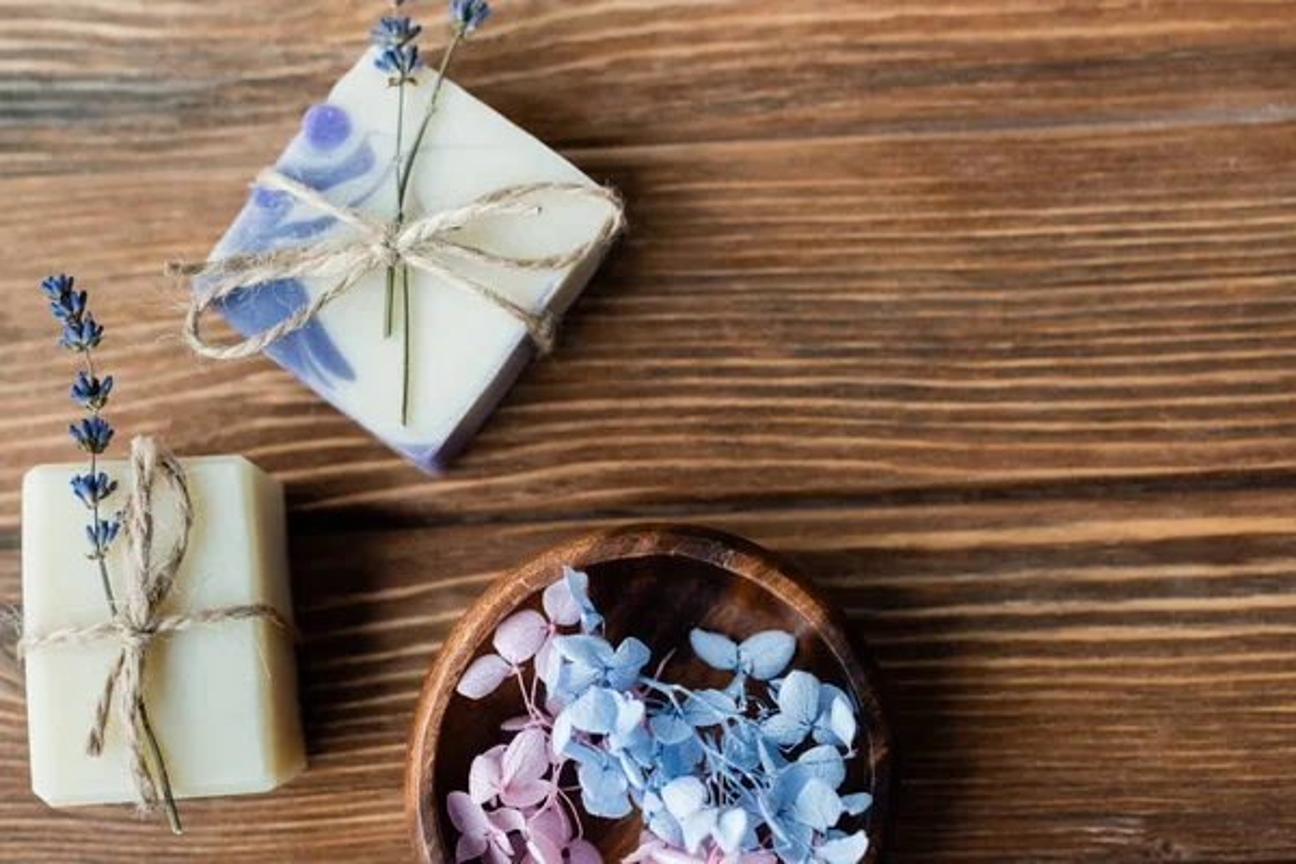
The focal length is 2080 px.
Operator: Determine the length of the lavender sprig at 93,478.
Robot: 12.5 centimeters
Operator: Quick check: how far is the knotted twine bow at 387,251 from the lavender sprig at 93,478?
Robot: 8.2 centimeters
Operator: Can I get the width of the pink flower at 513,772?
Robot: 2.0 centimeters
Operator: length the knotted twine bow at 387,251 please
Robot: 10.3 centimeters
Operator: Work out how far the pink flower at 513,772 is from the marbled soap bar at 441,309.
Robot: 10.6 centimeters
